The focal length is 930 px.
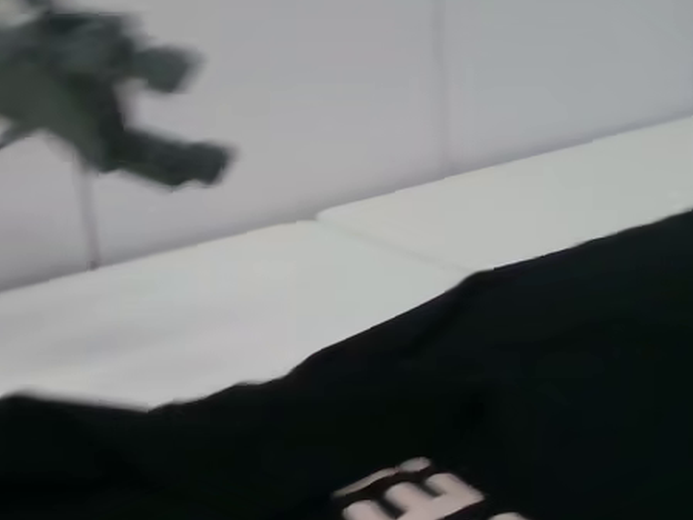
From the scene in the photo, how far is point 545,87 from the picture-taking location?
1070 millimetres

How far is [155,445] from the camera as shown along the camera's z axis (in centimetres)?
45.4

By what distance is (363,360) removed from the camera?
22.46 inches

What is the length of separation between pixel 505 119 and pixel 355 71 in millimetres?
207

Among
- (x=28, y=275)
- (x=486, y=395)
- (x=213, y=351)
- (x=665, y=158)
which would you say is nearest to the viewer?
(x=486, y=395)

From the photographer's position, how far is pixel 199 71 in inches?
33.23

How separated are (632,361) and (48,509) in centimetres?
32.3

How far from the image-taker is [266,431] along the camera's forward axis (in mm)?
487

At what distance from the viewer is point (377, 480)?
444 mm

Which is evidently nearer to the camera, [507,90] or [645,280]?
[645,280]

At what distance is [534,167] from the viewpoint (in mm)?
1026

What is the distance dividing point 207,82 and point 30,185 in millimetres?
185

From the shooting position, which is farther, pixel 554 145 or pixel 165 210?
pixel 554 145

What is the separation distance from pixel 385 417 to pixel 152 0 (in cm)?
47.3

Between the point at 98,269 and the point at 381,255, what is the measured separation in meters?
0.255

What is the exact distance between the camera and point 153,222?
85.5 cm

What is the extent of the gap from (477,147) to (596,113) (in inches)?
7.02

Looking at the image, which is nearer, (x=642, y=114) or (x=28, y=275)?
(x=28, y=275)

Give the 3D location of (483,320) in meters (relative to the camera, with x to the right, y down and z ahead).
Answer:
(0.089, 0.039, 0.616)

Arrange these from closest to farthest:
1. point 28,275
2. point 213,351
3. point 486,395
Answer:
point 486,395 → point 213,351 → point 28,275

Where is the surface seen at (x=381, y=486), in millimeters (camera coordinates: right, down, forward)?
(16, 105, 439)

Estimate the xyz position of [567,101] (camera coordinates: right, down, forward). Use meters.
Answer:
(0.255, -0.184, 1.093)

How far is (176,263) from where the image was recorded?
808mm
